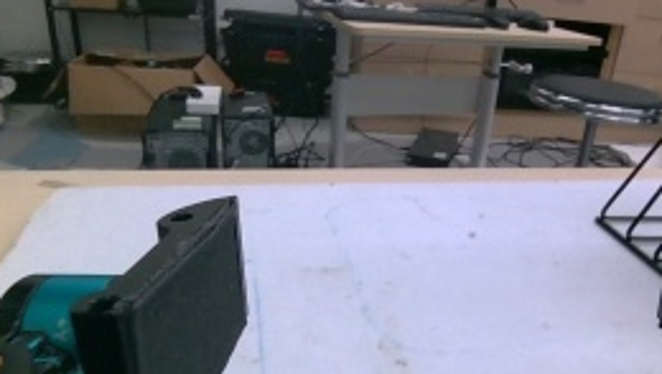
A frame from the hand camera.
The camera is separated from the surface at <650, 339> by 10.4 in.
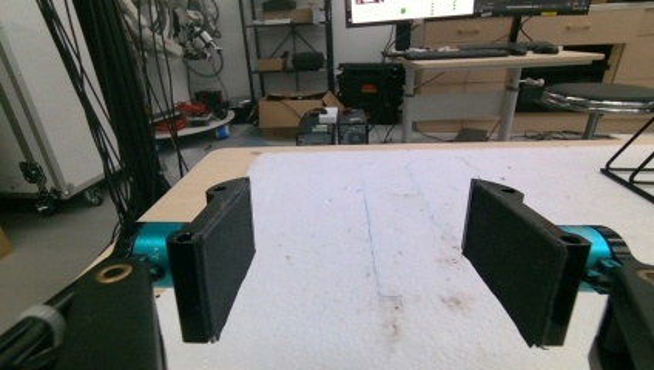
The camera is separated from the surface at <292, 137> by 103.6 in.
